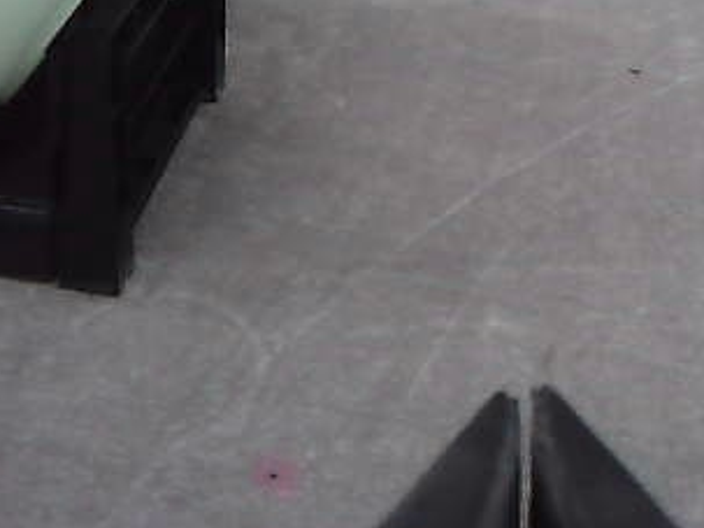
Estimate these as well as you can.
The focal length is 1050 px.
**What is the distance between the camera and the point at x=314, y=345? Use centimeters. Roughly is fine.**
30

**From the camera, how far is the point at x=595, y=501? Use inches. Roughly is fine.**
4

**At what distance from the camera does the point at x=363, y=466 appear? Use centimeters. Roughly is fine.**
27

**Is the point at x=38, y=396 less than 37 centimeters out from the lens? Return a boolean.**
true

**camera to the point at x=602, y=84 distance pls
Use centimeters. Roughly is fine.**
43

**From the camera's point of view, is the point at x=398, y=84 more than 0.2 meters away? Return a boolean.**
true

